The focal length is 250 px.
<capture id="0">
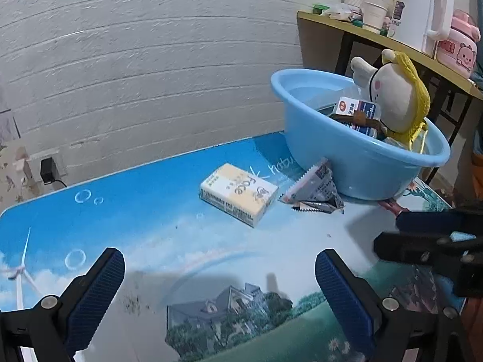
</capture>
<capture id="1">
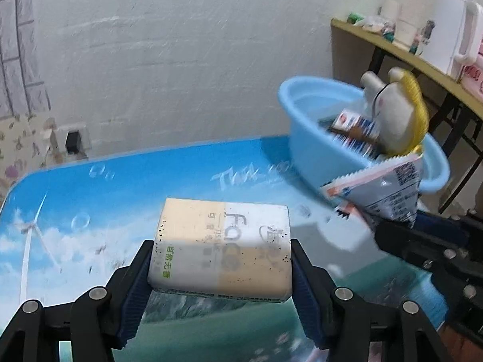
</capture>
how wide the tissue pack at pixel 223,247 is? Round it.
6 centimeters
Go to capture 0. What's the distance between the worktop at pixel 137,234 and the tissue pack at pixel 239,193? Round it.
10 centimeters
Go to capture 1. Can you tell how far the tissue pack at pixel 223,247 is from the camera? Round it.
10 centimeters
